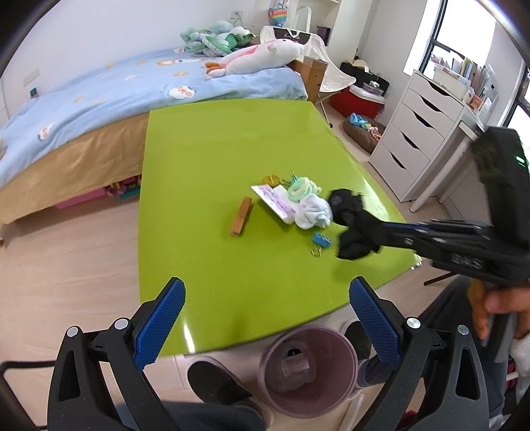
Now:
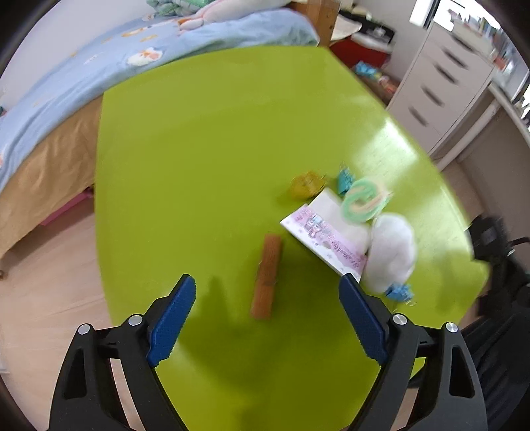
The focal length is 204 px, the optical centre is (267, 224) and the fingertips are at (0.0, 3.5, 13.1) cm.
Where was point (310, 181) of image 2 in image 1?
[273, 178]
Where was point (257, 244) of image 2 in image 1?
[239, 202]
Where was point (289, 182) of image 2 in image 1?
[261, 178]
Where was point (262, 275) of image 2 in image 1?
[239, 212]
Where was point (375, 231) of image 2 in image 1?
[303, 202]
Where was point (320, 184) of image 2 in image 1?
[278, 180]
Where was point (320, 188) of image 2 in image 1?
[278, 183]
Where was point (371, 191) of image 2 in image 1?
[303, 183]
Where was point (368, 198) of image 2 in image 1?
[300, 187]
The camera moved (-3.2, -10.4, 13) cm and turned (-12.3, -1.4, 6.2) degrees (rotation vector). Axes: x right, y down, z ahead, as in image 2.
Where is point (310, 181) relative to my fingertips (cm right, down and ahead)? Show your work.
Same point in image 1: (273, 178)
Lens distortion: small
With the camera's turn undone = (273, 178) rotated by (12.3, 1.4, -6.2) degrees = (271, 128)
Shift in y = 128 − 181 = -53 px
Pixels from centre = 128 − 224 = -96 px
Depth = (focal length × move down − pixels from centre × move ahead) / shift = (204 × (-10.4) − (-96) × 13) / (-53) = (-2121.6 − (-1248)) / (-53) = -873.6 / (-53) = 16.5 cm
Right of the camera ≈ 3.6 cm
Down from the camera ≈ -3.5 cm
Offset = (right, down, depth) − fingertips = (3.6, -3.5, 16.5) − (0.0, 3.5, 13.1) = (3.6, -7.0, 3.4) cm
Between the fingers? no
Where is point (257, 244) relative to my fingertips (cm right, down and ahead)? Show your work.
Same point in image 1: (239, 202)
Lens distortion: small
With the camera's turn undone = (239, 202) rotated by (12.3, 1.4, -6.2) degrees = (238, 159)
Shift in y = 159 − 244 = -85 px
Pixels from centre = 159 − 224 = -65 px
Depth = (focal length × move down − pixels from centre × move ahead) / shift = (204 × (-10.4) − (-65) × 13) / (-85) = (-2121.6 − (-845)) / (-85) = -1276.6 / (-85) = 15.0 cm
Right of the camera = (x − centre x) × depth / focal length = (257 − 267) × 15.0 / 204 = -0.7 cm
Down from the camera = (y − centre y) × depth / focal length = (244 − 224) × 15.0 / 204 = 1.5 cm
Offset = (right, down, depth) − fingertips = (-0.7, 1.5, 15.0) − (0.0, 3.5, 13.1) = (-0.7, -2.0, 1.9) cm
Between the fingers? no
